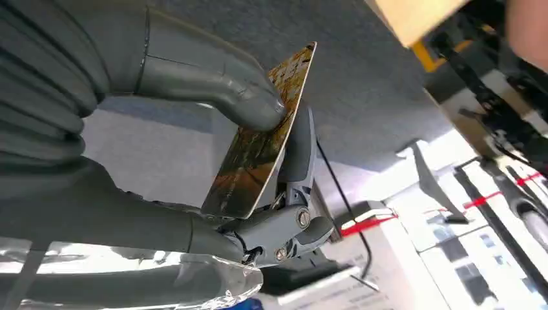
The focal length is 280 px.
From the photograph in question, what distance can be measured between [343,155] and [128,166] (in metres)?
1.888

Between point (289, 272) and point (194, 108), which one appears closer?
point (289, 272)

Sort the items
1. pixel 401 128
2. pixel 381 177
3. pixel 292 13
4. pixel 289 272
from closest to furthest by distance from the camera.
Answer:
pixel 289 272 < pixel 292 13 < pixel 401 128 < pixel 381 177

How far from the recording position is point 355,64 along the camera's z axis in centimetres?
164.5

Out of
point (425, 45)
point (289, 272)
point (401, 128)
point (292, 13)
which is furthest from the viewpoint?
point (401, 128)

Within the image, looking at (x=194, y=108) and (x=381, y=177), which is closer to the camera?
(x=194, y=108)

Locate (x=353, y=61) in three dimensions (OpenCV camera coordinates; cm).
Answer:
(45.2, -55.2, 160.6)

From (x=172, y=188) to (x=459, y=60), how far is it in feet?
6.720

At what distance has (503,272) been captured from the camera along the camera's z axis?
408.2 cm

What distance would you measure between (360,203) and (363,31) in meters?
3.667

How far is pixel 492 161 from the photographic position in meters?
1.479

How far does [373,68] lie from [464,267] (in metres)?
4.236

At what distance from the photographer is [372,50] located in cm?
158.7

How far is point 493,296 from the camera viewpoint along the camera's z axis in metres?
4.106

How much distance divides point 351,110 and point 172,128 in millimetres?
1266

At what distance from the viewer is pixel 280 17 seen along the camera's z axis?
1195mm

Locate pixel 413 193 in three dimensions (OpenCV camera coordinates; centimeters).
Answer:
(242.0, 63.9, 484.0)

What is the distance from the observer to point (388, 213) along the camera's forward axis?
489.2 cm

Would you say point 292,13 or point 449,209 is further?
point 449,209

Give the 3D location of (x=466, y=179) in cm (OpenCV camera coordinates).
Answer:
(308.3, 36.3, 446.1)

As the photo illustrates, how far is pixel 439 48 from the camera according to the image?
63.10 inches

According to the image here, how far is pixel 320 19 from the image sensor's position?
127.8cm

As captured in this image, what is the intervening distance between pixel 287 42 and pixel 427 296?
4.680m
